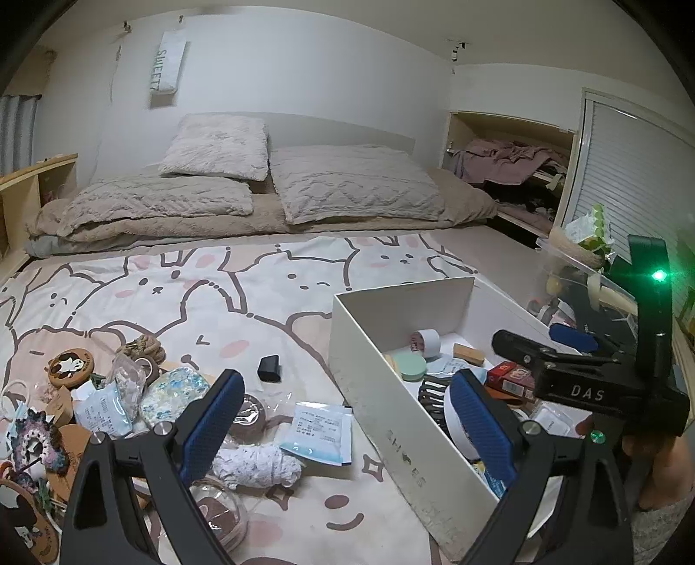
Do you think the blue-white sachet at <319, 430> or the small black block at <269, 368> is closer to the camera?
The blue-white sachet.
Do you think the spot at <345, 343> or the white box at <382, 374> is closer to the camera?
The white box at <382, 374>.
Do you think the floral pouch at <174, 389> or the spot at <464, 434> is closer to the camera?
The spot at <464, 434>.
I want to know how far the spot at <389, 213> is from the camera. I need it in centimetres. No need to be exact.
91 cm.
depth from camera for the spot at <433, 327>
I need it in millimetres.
421 mm.
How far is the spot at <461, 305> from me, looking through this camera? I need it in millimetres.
428 mm.
